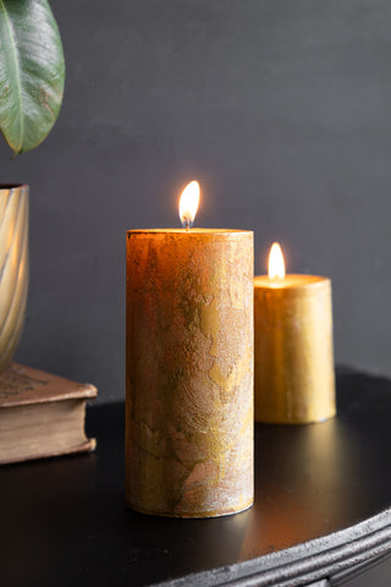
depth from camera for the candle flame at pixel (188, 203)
62.2 centimetres from the camera.

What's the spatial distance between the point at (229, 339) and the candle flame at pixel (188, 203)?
Around 8.0 centimetres.

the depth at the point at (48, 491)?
Roughly 64.9 centimetres from the viewpoint.

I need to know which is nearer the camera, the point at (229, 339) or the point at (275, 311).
That's the point at (229, 339).

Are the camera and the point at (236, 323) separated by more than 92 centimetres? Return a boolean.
False

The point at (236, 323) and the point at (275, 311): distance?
Best guess: 19.1 centimetres.

